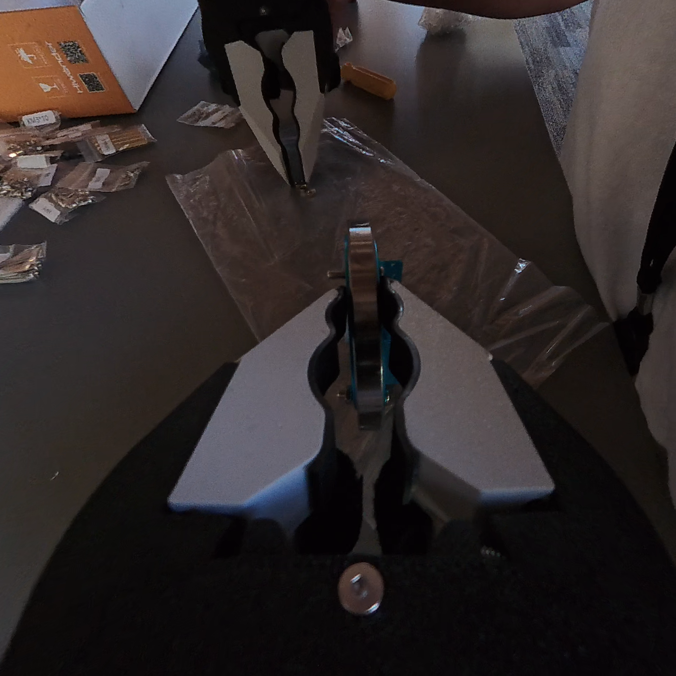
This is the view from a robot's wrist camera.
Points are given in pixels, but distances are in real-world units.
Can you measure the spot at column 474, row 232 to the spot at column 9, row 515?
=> ~30.9 cm.
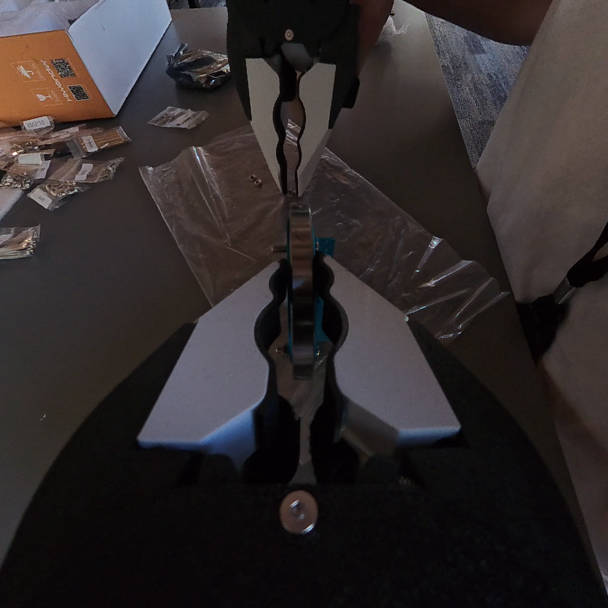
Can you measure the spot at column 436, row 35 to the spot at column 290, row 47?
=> ~273.2 cm.
